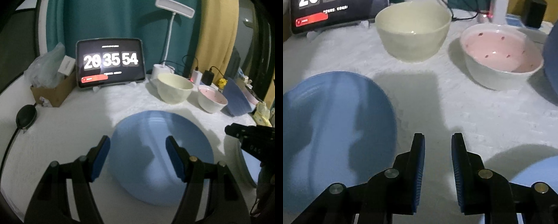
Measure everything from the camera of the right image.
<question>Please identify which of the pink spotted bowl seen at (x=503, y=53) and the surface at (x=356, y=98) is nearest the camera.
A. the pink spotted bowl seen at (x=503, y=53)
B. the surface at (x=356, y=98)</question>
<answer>B</answer>
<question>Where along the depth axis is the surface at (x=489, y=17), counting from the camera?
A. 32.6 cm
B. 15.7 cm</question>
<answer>A</answer>
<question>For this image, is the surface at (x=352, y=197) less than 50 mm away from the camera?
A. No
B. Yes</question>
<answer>A</answer>
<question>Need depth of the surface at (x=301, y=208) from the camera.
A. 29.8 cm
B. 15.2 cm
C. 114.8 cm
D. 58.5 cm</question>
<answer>B</answer>
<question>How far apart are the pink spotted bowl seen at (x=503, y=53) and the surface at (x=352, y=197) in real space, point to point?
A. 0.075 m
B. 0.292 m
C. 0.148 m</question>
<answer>B</answer>
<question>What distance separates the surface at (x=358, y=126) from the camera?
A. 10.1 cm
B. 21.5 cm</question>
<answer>B</answer>
